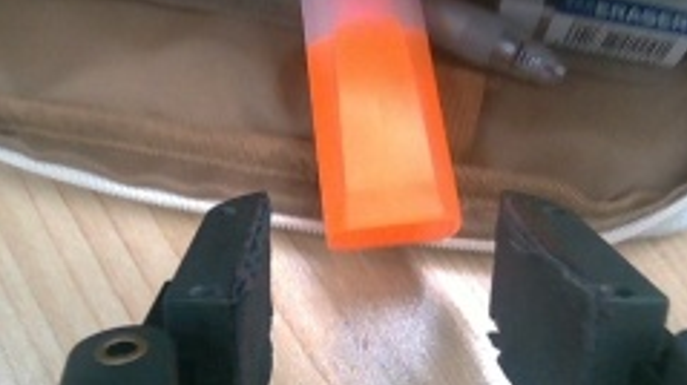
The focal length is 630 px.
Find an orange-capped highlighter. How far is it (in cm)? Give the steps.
Location: (377, 124)
Edge pixels: (310, 70), (430, 57)
Size in pixels = √((430 − 310)² + (70 − 57)²) = 121 px
Real size ≈ 2.3 cm
Depth = focal length × real size ÷ size in pixels = 630 × 2.3 ÷ 121 = 12.0 cm
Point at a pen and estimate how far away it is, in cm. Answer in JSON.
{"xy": [472, 33], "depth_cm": 13.7}
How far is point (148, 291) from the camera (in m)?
0.13
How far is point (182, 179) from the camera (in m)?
0.14
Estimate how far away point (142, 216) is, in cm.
13.8
